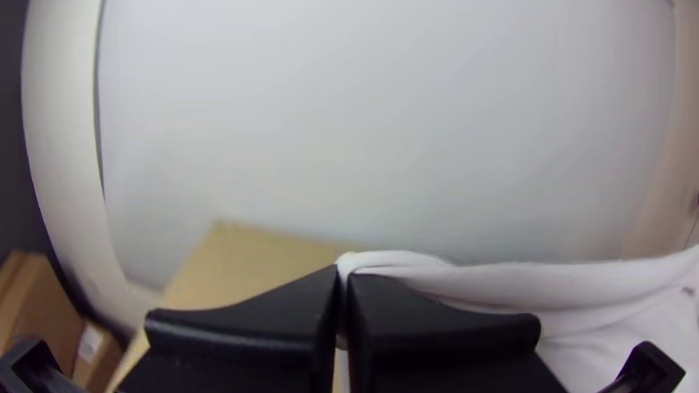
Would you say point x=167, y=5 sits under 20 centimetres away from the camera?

no

